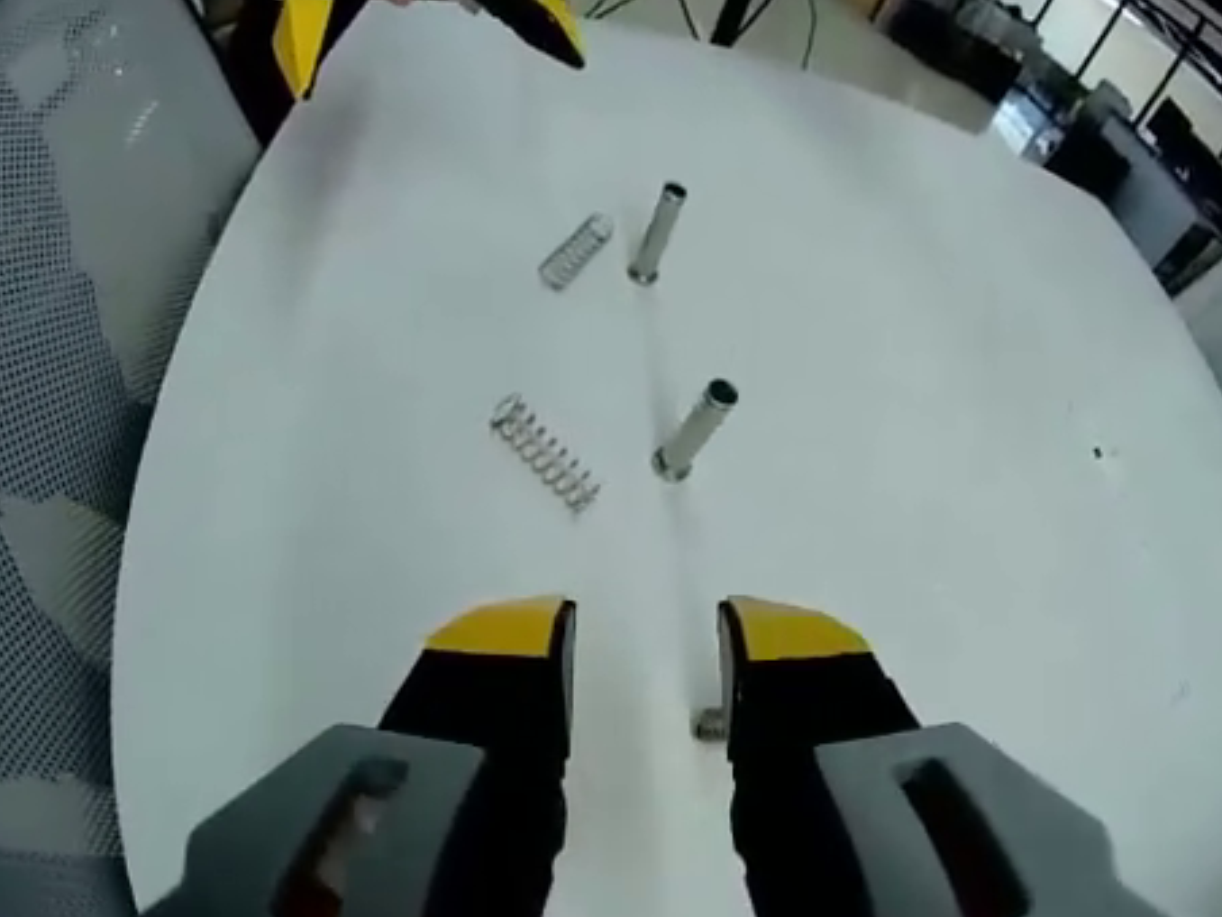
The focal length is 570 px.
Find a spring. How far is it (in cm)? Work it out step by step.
Location: (515, 420)
Opposite edges: (500, 405), (588, 501)
Size in pixels = √((588 − 500)² + (501 − 405)²) = 130 px
Actual size ≈ 5.6 cm
Depth = focal length × actual size / size in pixels = 570 × 5.6 / 130 = 24.6 cm
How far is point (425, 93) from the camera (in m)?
0.383
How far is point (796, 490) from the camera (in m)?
0.259
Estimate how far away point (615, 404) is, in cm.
26.0
